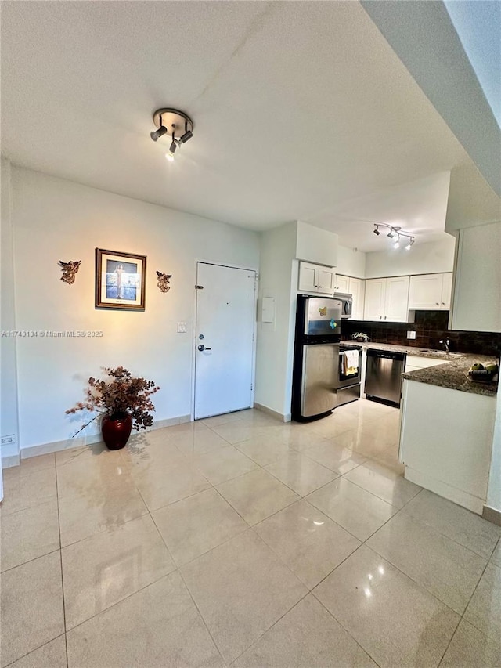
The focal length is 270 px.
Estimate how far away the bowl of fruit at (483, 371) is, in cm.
216.6
